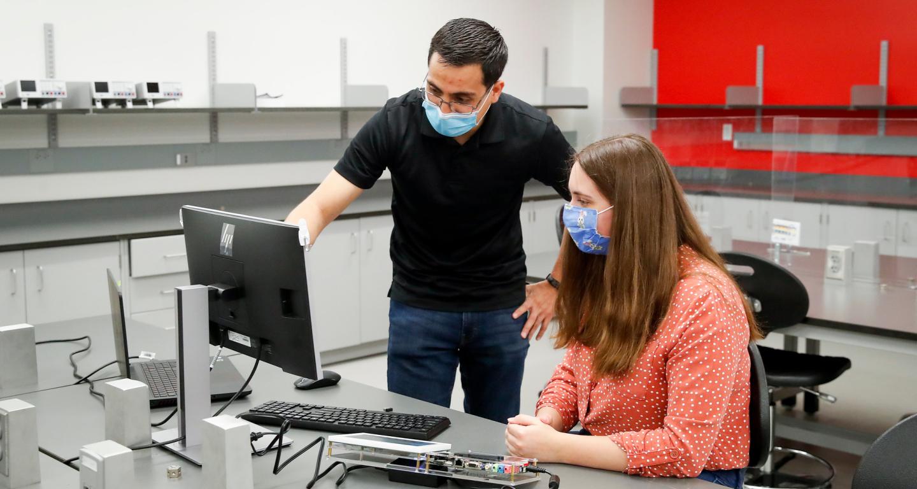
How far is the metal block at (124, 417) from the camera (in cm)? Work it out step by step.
Edge pixels: (126, 378), (126, 447)
True size ≈ 12.2 cm
Apparent size = 447 - 378 = 69 px
Focal length ≈ 850 px
Distance = focal length · true size / apparent size = 850 · 12.2 / 69 = 150.3 cm
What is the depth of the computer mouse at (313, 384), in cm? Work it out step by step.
Edge pixels: (294, 384), (341, 377)
True size ≈ 10.8 cm
Apparent size = √((341 - 294)² + (384 - 377)²) = 48 px
Distance = focal length · true size / apparent size = 850 · 10.8 / 48 = 191.2 cm
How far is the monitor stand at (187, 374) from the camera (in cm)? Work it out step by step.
Edge pixels: (204, 286), (177, 455)
True size ≈ 30.8 cm
Apparent size = √((204 - 177)² + (455 - 286)²) = 171 px
Distance = focal length · true size / apparent size = 850 · 30.8 / 171 = 153.1 cm
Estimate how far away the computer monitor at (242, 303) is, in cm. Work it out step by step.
Edge pixels: (182, 207), (321, 378)
True size ≈ 40.3 cm
Apparent size = √((321 - 182)² + (378 - 207)²) = 220 px
Distance = focal length · true size / apparent size = 850 · 40.3 / 220 = 155.7 cm
